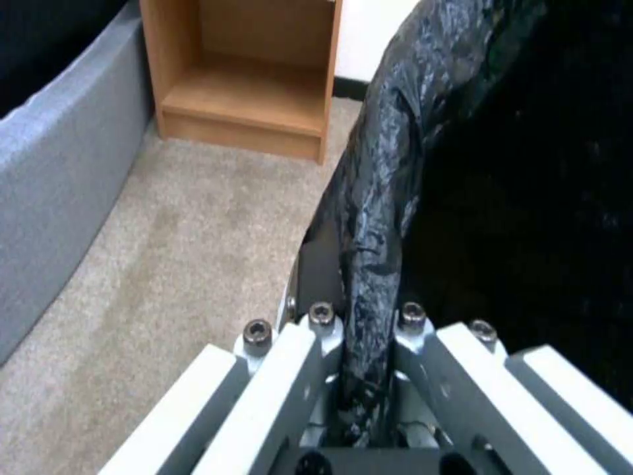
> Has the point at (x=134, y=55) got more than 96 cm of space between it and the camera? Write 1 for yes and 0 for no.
0
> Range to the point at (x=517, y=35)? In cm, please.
11 cm
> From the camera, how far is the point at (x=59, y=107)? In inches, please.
18 in
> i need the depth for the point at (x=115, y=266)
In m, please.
0.53 m
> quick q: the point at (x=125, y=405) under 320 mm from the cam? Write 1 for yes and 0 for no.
0
